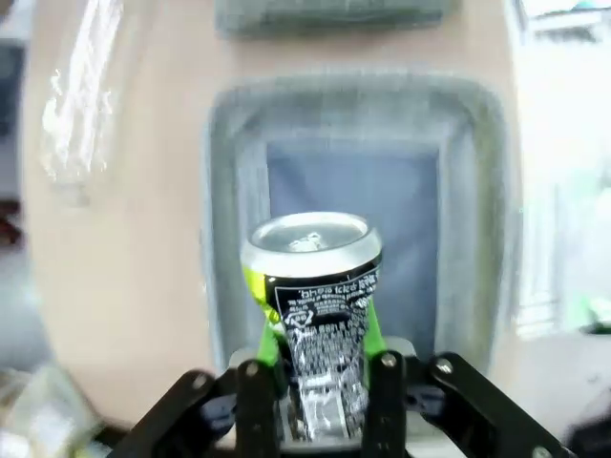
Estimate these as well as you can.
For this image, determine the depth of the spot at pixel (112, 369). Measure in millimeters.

376mm or so.

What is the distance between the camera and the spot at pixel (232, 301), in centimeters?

About 30.9cm from the camera.

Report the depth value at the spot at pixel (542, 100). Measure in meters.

The camera is 0.270m from the spot at pixel (542, 100).

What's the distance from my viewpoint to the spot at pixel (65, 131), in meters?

Around 0.329m.

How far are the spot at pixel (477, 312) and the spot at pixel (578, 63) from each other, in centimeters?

That's roughly 29.1cm.

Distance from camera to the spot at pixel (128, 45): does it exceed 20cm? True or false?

true

